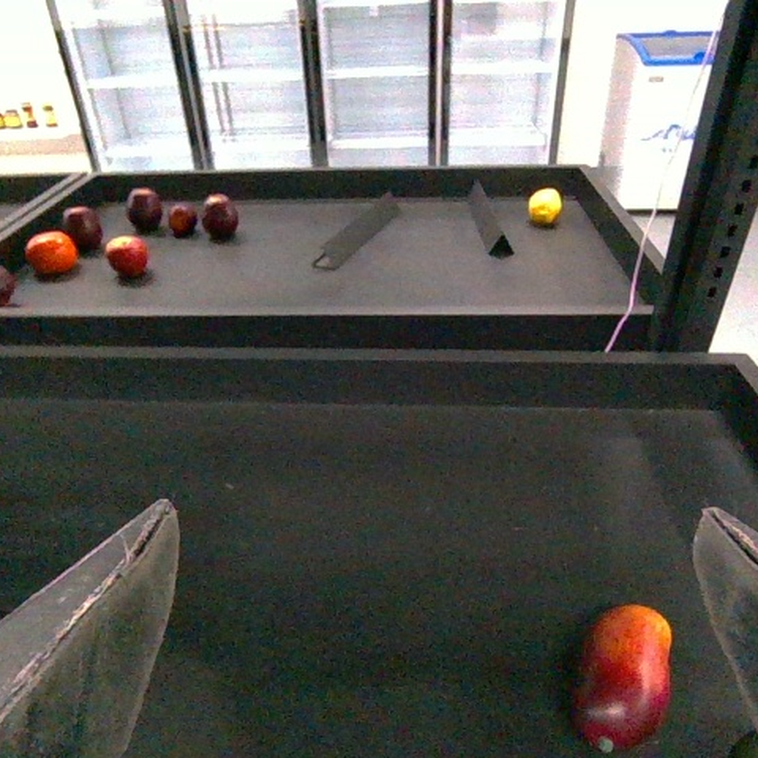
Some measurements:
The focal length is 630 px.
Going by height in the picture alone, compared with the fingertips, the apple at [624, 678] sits lower.
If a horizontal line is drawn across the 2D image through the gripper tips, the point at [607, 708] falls below it.
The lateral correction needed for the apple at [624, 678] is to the right.
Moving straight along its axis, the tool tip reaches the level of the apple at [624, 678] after 20.7 cm.
